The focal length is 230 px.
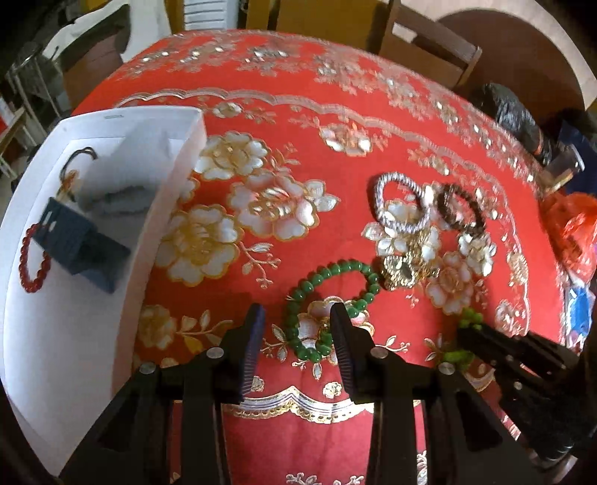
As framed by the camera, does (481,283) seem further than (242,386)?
Yes

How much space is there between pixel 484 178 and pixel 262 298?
335mm

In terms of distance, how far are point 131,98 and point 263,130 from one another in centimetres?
19.4

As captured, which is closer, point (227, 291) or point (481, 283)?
point (227, 291)

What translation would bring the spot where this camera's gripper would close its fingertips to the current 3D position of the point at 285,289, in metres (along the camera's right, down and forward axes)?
(-0.008, -0.011, 0.009)

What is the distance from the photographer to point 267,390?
0.12 meters

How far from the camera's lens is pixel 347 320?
100 mm

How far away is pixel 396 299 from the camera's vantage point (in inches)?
5.91

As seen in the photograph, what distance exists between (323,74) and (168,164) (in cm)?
25.2

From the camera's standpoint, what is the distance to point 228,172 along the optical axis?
160mm

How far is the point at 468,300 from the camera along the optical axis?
162mm

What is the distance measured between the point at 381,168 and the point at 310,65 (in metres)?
0.21

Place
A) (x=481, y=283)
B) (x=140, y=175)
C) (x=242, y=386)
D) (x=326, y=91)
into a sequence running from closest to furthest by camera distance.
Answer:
(x=242, y=386) → (x=140, y=175) → (x=481, y=283) → (x=326, y=91)

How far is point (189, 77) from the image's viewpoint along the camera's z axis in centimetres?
20.2

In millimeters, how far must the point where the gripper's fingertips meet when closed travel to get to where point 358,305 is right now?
40

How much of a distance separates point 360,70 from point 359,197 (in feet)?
0.87

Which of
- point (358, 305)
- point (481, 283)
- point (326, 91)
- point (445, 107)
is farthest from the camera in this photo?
point (445, 107)

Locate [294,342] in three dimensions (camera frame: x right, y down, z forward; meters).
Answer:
(-0.003, 0.055, 0.129)

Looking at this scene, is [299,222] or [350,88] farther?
[350,88]

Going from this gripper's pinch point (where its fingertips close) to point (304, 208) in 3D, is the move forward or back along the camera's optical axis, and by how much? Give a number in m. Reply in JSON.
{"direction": "forward", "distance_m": 0.030}

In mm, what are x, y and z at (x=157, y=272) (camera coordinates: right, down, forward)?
(-91, 14, 127)

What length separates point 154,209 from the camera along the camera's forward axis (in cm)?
10.9

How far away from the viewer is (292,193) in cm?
16.4

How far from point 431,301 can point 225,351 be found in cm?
15.2

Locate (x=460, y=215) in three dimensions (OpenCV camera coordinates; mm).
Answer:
(169, -36, 195)

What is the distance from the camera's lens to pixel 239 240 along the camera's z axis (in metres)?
0.14

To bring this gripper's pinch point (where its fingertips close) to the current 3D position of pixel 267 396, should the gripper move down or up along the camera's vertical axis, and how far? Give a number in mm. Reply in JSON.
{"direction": "down", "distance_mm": 51}
